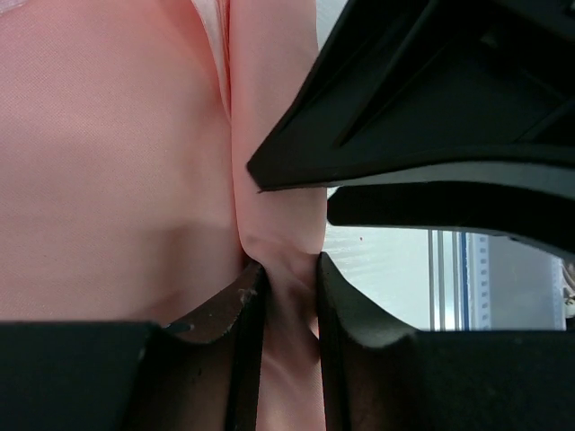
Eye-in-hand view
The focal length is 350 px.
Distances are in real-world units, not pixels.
[INFO] measured distance pixel (48, 312) to pixel (269, 15): 0.127 meters
[INFO] measured distance pixel (215, 382) to pixel (254, 246): 0.082 meters
[INFO] measured distance pixel (199, 186) to pixel (318, 234): 0.050 meters
[INFO] pixel (215, 382)-pixel (199, 186) closer to camera: pixel (215, 382)
[INFO] pixel (254, 246) distance to camera: 0.138 meters
[INFO] estimated depth of pixel (201, 180): 0.133 meters
